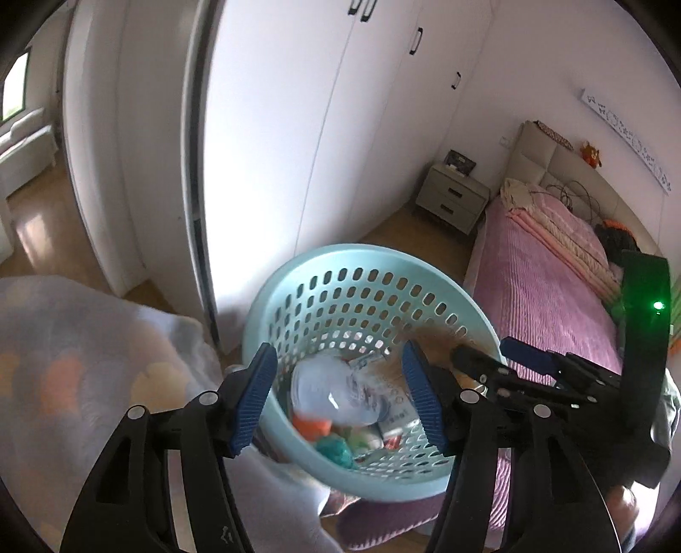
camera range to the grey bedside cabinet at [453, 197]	173.3cm
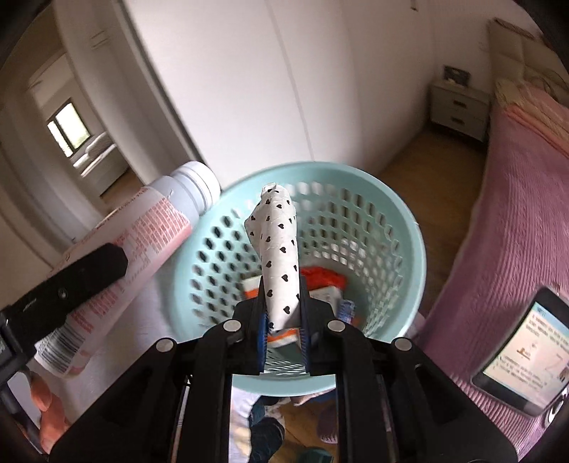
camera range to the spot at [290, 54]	49.3cm
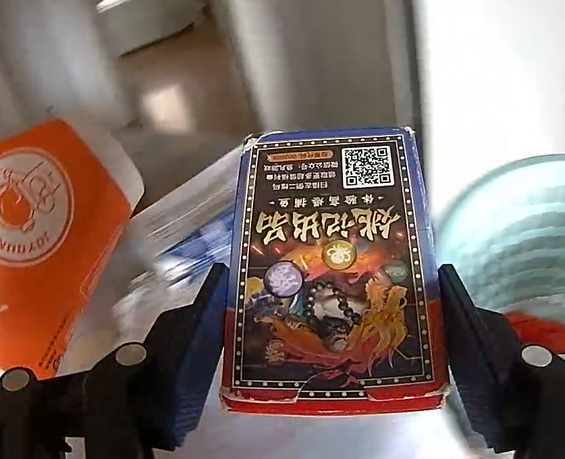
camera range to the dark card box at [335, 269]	11.1cm
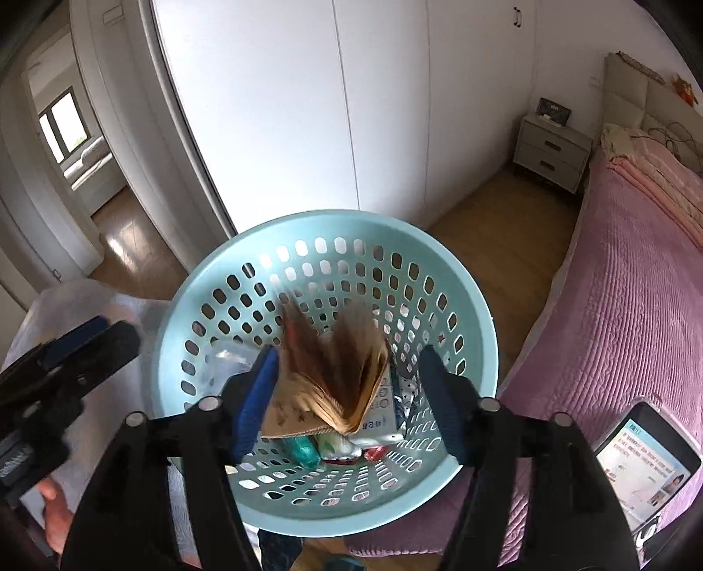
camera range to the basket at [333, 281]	31.8cm
